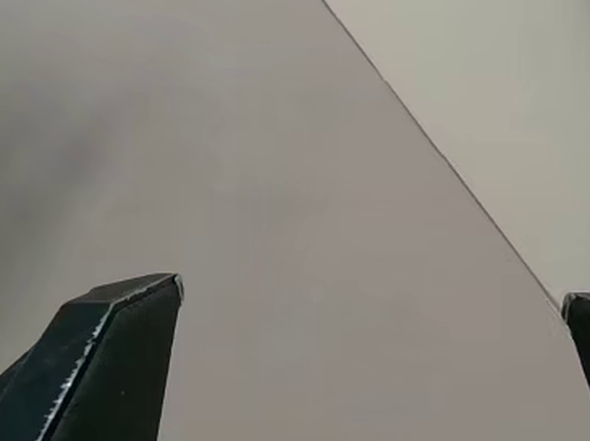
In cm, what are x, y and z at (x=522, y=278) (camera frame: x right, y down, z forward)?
(11.5, 2.9, 31.1)

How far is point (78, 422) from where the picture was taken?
2.44 inches

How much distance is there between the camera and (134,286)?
0.09 metres

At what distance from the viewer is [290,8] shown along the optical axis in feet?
1.61

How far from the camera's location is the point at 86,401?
2.50 inches

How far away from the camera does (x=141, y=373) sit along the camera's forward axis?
0.264ft

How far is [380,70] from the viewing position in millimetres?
444

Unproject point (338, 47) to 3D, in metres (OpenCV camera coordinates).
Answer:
(0.032, -0.123, 0.459)

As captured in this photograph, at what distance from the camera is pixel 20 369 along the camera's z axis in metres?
0.07

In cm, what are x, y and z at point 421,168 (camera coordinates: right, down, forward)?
(7.4, -3.0, 36.7)

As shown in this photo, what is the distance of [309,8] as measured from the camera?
0.50 metres

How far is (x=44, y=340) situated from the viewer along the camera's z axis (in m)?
0.07
